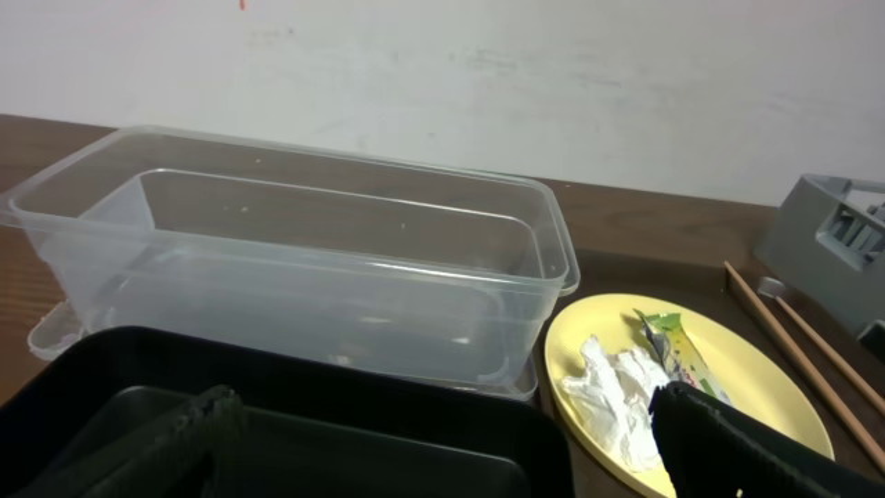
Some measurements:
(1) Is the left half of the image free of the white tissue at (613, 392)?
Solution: yes
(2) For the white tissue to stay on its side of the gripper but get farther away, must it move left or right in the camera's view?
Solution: right
